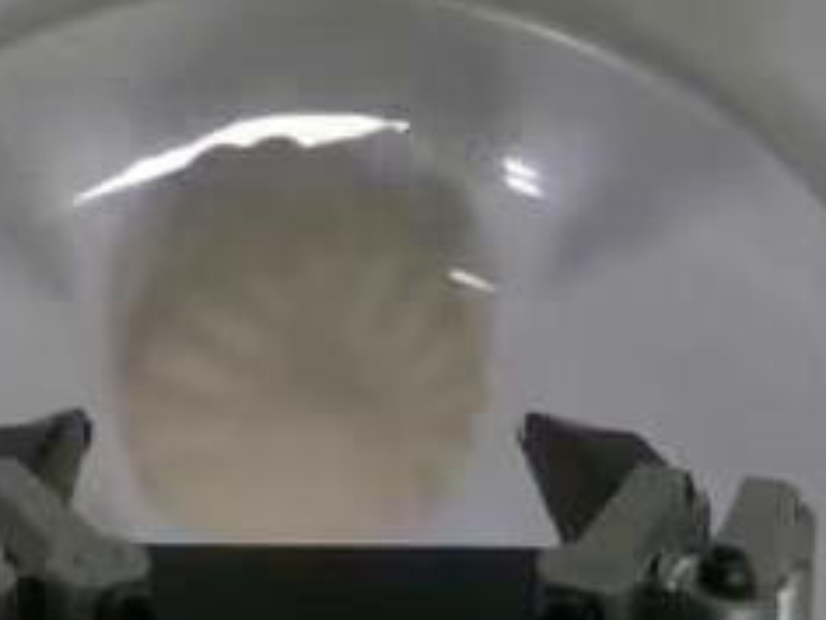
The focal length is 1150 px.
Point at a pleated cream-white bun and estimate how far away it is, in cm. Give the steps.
Position in the image: (302, 341)
Endpoints: (122, 335), (489, 352)
Size in pixels = sqrt((489 - 122)^2 + (352 - 335)^2) = 367 px
Physical size: about 8.3 cm
Depth = focal length * physical size / size in pixels = 1150 * 8.3 / 367 = 26.0 cm
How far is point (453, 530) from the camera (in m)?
0.260
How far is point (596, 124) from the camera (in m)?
0.255
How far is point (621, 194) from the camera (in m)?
0.257
